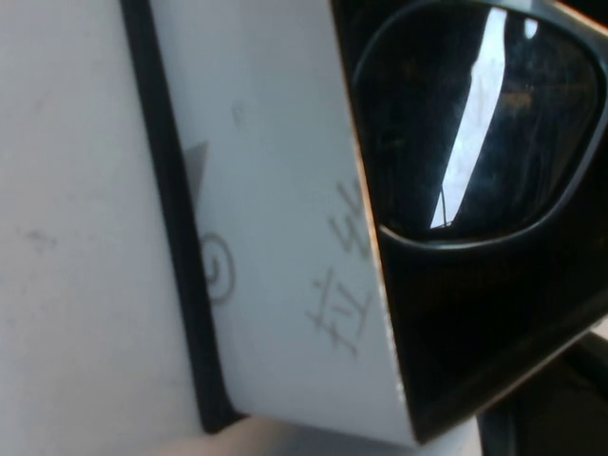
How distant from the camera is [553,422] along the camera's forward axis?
0.251ft
